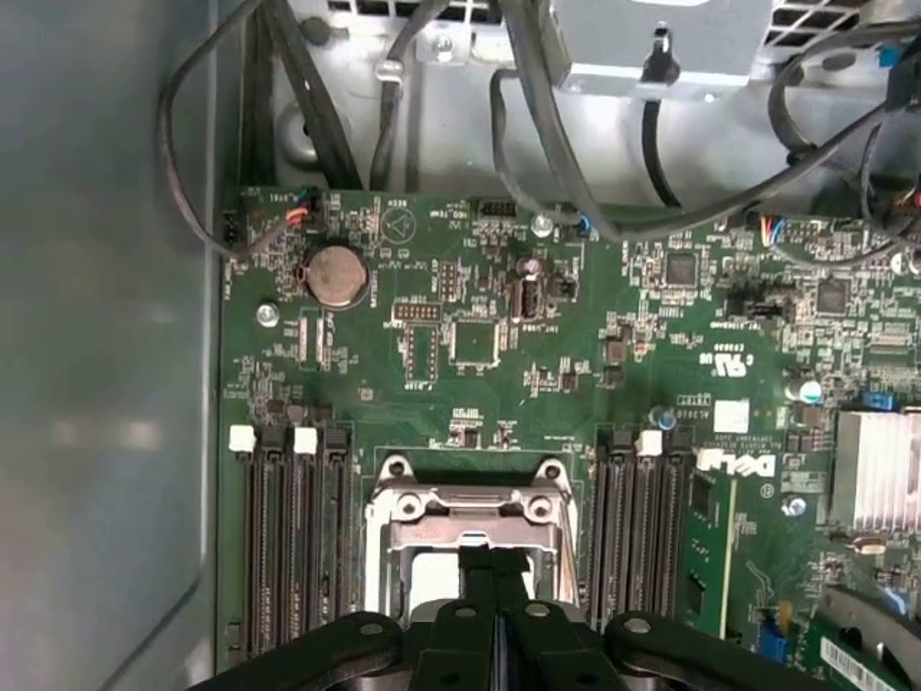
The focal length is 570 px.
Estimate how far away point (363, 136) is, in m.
0.215
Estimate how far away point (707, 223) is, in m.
0.209
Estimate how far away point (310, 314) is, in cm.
20.1
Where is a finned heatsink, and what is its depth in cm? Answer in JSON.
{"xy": [878, 470], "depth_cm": 20.4}
